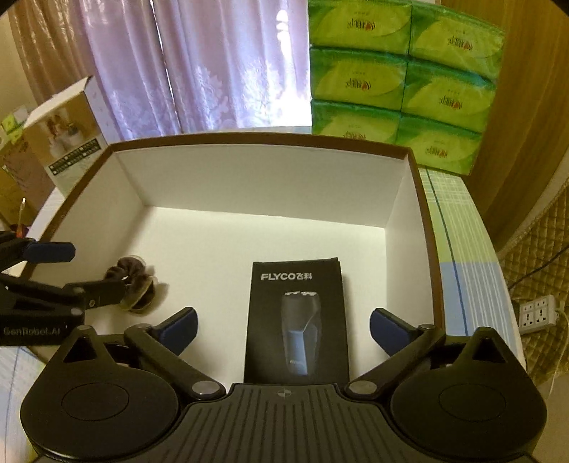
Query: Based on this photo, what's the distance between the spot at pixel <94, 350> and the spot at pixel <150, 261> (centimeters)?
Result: 26.5
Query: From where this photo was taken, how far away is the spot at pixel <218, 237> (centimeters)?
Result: 31.8
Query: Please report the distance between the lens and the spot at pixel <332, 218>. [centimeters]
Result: 31.2
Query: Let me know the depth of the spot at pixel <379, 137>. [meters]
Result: 0.366
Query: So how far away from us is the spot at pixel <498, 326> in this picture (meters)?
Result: 0.217
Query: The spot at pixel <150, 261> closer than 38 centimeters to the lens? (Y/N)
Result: Y
